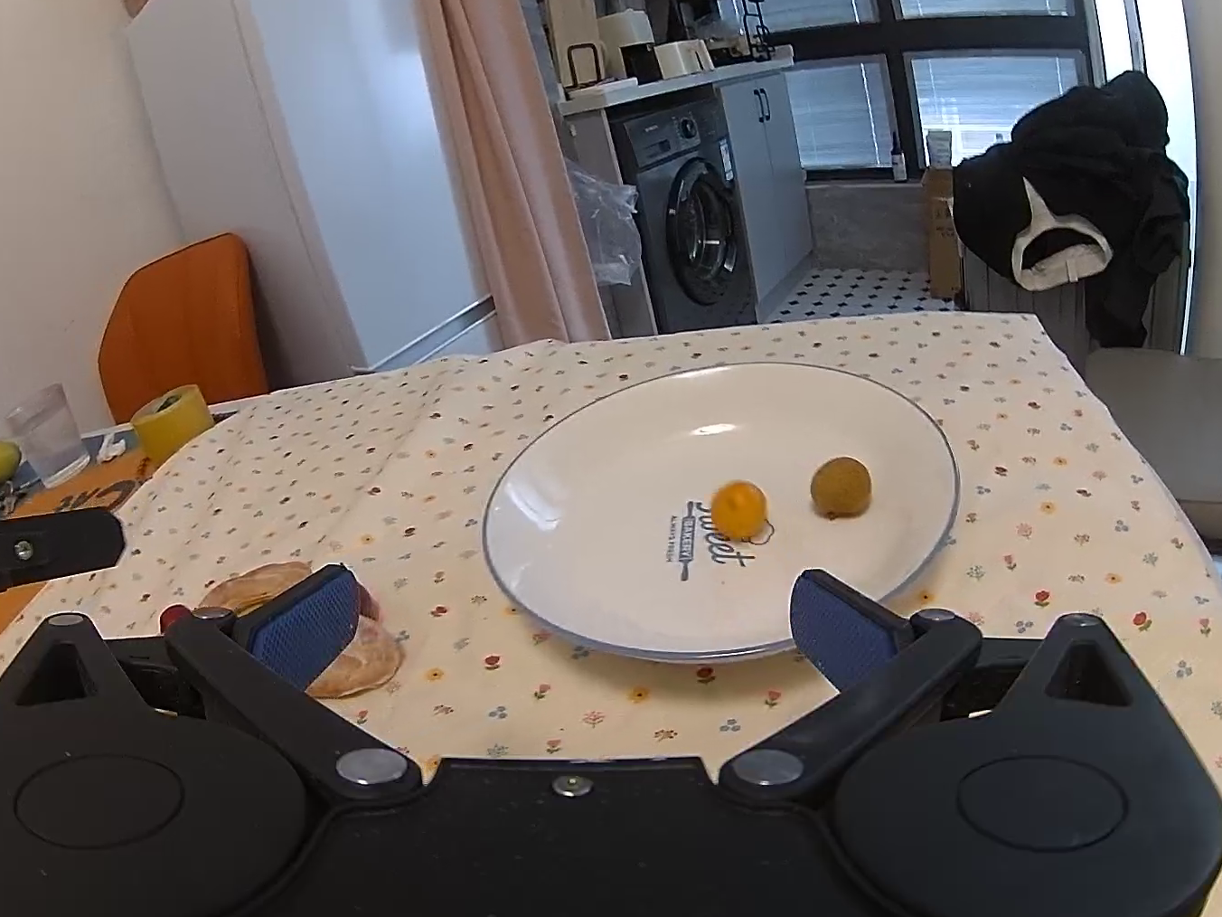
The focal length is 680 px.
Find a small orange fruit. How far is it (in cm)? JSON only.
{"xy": [738, 508], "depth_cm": 28.8}
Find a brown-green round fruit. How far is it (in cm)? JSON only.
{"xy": [840, 486], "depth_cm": 27.8}
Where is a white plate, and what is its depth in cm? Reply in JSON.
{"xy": [607, 601], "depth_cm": 27.7}
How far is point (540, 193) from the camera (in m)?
1.292
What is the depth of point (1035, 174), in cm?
84.3
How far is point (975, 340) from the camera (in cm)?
40.4
